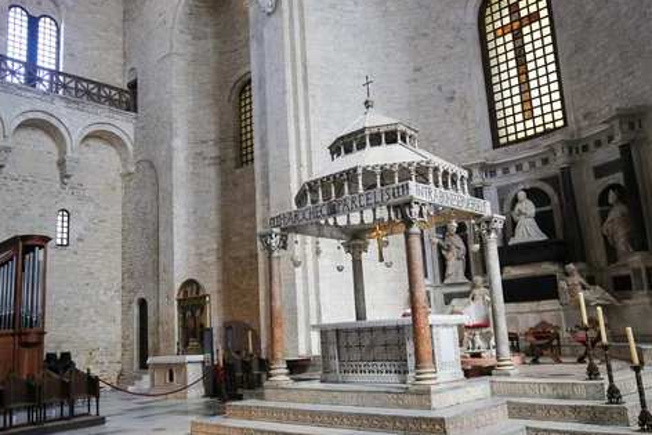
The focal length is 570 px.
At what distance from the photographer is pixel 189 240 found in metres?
16.3

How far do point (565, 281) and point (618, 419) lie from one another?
5.75 meters

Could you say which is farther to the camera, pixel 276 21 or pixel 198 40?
pixel 198 40

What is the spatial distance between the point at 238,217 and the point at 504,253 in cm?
765

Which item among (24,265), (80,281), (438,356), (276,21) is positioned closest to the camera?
(438,356)

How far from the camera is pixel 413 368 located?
23.0 feet

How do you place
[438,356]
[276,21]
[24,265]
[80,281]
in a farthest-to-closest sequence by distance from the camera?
[80,281]
[276,21]
[24,265]
[438,356]

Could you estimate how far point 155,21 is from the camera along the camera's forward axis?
18265mm

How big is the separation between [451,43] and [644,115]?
4821mm

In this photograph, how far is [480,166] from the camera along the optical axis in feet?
42.0

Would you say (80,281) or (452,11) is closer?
(452,11)

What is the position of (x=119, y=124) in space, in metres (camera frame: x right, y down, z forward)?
(-6.55, -2.93, 17.84)

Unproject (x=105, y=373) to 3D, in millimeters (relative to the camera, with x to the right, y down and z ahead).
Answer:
(-6578, 4659, 16655)

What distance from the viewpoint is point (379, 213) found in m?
8.21

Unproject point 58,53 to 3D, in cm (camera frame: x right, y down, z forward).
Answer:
(-862, -530, 1808)

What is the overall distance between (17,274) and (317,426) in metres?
7.78

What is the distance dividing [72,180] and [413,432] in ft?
47.4

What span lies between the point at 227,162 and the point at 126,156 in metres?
3.56

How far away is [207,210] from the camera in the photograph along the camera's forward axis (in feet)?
54.9

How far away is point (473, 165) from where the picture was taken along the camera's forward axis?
42.0 ft

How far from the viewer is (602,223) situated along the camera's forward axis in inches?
446

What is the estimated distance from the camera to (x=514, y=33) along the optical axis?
43.5 ft

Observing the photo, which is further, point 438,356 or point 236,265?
point 236,265
